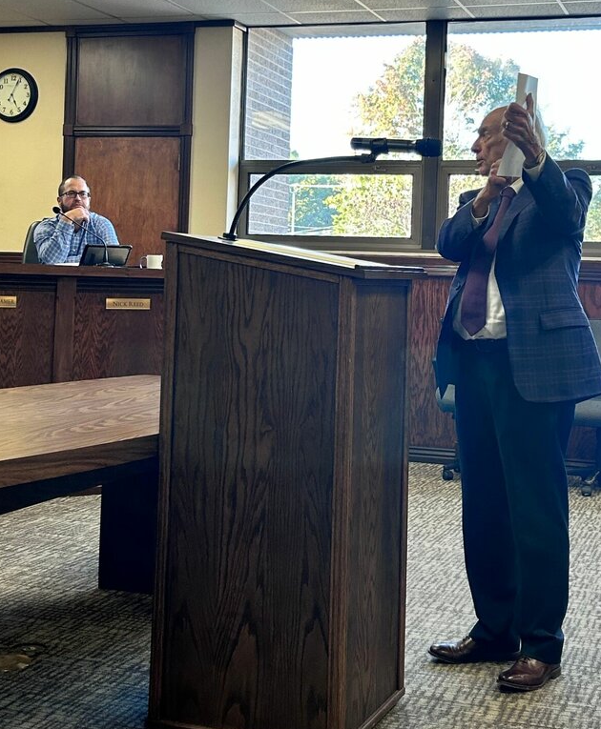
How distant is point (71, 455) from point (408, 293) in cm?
87

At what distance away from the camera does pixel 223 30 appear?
740 centimetres

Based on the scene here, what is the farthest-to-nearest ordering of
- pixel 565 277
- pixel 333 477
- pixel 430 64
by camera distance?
pixel 430 64 > pixel 565 277 > pixel 333 477

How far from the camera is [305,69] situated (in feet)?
24.7

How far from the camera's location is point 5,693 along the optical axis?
2423mm

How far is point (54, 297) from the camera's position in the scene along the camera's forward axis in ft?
16.2

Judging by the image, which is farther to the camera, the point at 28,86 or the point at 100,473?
the point at 28,86

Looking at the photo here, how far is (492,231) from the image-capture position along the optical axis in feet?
8.70

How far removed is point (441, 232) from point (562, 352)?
20.9 inches

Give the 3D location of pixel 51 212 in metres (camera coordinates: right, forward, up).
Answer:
(-1.86, 7.94, 1.13)

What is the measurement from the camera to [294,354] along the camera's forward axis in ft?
6.76

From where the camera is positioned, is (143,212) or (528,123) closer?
(528,123)

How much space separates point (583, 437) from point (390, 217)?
202 centimetres

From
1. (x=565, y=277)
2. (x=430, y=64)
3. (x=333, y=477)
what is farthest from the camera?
(x=430, y=64)

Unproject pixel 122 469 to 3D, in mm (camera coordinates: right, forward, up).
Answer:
(-376, 2245, -222)

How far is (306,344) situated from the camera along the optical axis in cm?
205

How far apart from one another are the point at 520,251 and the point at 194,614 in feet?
3.74

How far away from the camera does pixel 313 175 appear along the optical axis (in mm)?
7487

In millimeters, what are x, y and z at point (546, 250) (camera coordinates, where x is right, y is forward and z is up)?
(583, 2532, 272)

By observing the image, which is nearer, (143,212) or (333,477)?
(333,477)

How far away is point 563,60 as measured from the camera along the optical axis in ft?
22.7

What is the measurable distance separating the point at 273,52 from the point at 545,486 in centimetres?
574

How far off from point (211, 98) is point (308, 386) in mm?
5808
